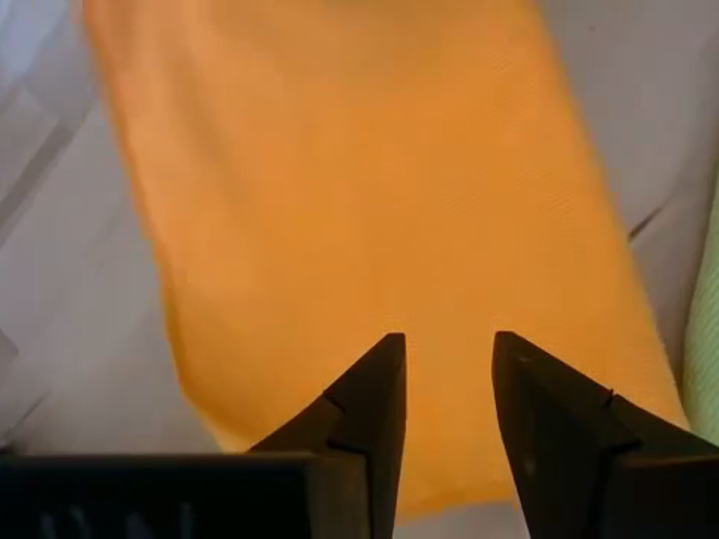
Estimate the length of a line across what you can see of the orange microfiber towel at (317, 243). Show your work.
True size ≈ 19.4 cm
Edges: (164, 284), (597, 171)
Apparent size = √((597 - 164)² + (284 - 171)²) = 448 px
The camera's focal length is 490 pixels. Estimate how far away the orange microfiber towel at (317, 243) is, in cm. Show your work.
Distance = focal length · true size / apparent size = 490 · 19.4 / 448 = 21.2 cm
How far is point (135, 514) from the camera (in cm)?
3.6
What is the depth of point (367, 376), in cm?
8.1
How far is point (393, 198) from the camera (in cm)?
20.0
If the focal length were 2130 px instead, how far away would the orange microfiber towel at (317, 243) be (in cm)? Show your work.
Distance = focal length · true size / apparent size = 2130 · 19.4 / 448 = 92.2 cm
